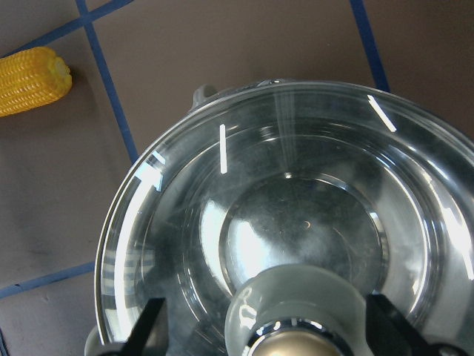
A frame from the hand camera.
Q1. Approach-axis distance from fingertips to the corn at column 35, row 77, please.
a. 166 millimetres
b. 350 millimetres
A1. a

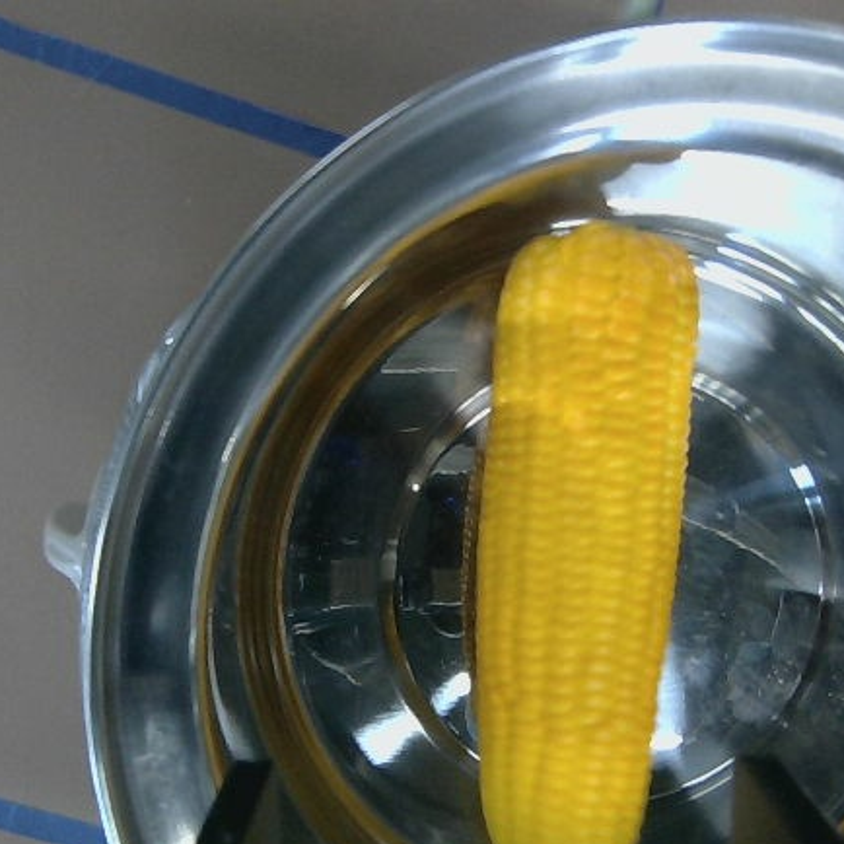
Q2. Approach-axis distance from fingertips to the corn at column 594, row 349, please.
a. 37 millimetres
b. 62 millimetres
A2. a

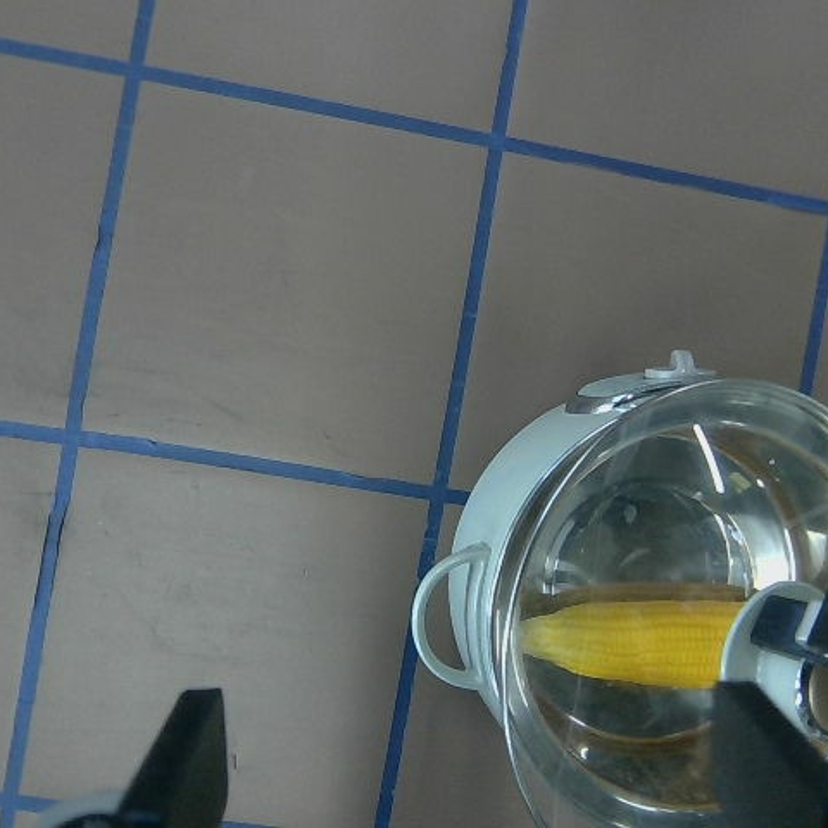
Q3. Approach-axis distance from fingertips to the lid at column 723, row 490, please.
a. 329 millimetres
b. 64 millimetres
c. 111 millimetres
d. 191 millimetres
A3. a

